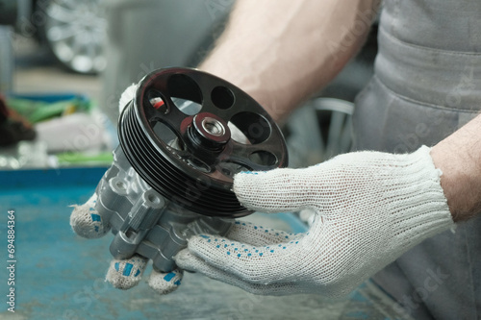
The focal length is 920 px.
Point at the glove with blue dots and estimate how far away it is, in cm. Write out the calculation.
Pixel: (339, 227)
Opposite edges: (181, 267), (441, 188)
Apparent size = √((441 − 181)² + (267 − 188)²) = 272 px
Physical size ≈ 21.3 cm
Depth = focal length × physical size ÷ apparent size = 920 × 21.3 ÷ 272 = 72.0 cm
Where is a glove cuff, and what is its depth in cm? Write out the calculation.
Pixel: (417, 199)
Opposite edges: (414, 153), (418, 242)
Apparent size = √((418 − 414)² + (242 − 153)²) = 89 px
Physical size ≈ 7.1 cm
Depth = focal length × physical size ÷ apparent size = 920 × 7.1 ÷ 89 = 73.4 cm
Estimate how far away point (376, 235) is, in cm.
71.9
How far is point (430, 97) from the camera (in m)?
0.858
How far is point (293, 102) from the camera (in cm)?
91.1
